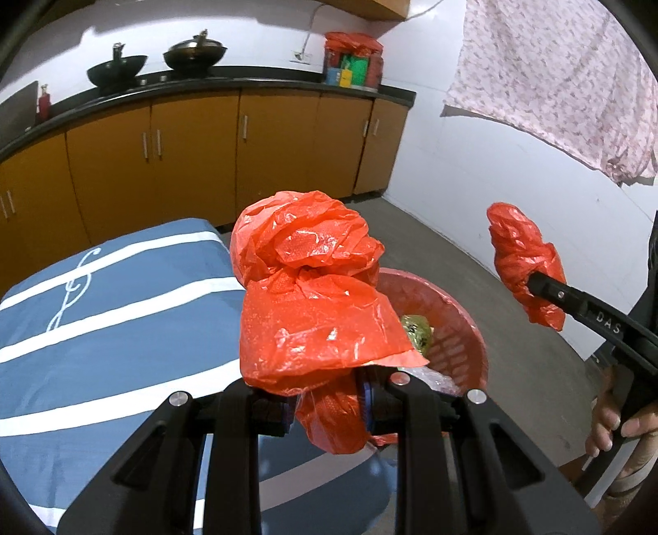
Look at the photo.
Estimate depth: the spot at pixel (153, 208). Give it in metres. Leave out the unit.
0.878
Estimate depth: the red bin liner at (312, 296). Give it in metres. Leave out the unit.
0.082
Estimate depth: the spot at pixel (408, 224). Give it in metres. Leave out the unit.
1.634
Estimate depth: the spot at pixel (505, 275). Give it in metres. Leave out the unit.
0.183
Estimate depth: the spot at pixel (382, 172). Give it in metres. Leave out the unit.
1.681
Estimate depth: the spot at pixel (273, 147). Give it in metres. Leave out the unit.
1.095
